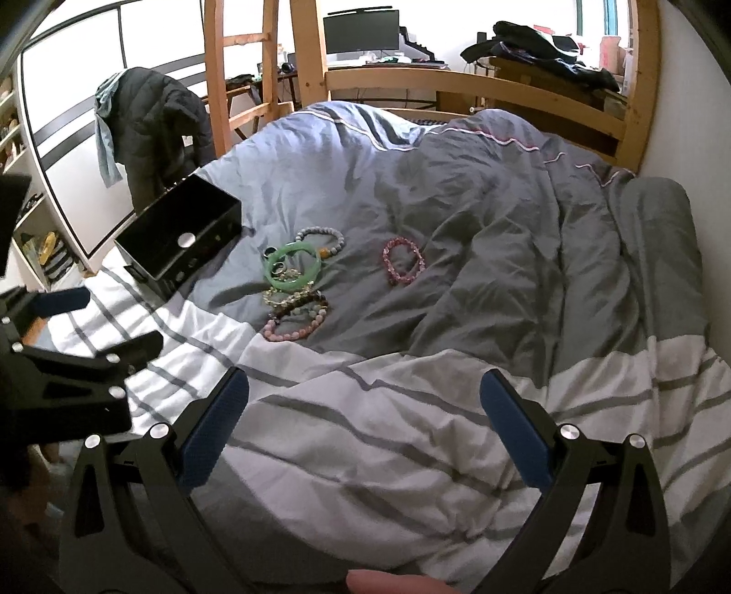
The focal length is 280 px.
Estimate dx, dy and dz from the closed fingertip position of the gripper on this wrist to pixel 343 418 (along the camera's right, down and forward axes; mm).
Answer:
(-17, 48, 52)

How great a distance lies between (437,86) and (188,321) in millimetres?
867

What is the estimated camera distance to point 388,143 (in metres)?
0.595

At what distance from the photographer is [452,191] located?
1.264 feet

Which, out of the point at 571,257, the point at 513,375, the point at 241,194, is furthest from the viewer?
the point at 241,194

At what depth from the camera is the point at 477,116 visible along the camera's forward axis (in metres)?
0.508

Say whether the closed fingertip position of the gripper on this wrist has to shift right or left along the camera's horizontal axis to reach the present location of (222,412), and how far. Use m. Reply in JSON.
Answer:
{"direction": "left", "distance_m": 0.052}

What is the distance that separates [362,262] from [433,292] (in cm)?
10.0

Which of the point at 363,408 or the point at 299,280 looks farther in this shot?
the point at 299,280

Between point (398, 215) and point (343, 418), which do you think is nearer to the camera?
point (343, 418)

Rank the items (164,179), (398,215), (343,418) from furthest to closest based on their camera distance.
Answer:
1. (164,179)
2. (398,215)
3. (343,418)

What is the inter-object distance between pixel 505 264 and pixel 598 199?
271mm

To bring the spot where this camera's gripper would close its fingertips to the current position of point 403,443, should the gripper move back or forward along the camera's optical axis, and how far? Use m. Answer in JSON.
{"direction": "forward", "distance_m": 0.042}

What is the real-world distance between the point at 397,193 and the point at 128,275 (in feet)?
1.458

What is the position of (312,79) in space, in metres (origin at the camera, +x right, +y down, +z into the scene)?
(-0.177, -0.711, 0.720)

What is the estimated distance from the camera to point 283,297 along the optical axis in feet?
1.086

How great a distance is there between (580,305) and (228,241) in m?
0.468

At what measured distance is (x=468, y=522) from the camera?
6.03 inches

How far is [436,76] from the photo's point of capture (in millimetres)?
634

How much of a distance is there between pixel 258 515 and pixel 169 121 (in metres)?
1.477

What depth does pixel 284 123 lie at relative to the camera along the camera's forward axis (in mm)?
542

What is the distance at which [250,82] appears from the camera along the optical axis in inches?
54.19

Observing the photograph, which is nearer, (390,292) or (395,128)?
(390,292)

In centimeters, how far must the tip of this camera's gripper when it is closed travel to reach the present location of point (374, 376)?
11.0

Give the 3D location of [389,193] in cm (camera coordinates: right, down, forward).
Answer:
(3.8, -16.1, 42.9)

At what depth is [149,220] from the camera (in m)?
0.324

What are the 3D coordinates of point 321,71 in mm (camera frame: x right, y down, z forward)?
(-145, -725, 692)
